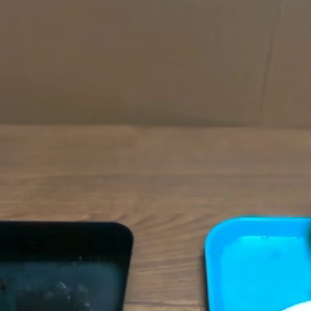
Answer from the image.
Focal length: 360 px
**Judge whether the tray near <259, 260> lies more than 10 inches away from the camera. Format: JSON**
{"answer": true}

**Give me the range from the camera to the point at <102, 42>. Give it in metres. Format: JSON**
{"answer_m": 0.563}

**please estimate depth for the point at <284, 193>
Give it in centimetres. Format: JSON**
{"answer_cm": 43.2}

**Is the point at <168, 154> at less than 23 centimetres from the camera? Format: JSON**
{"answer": false}

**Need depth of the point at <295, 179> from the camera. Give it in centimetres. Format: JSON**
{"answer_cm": 46.1}

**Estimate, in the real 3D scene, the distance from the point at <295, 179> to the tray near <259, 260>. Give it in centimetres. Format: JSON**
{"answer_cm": 17.2}

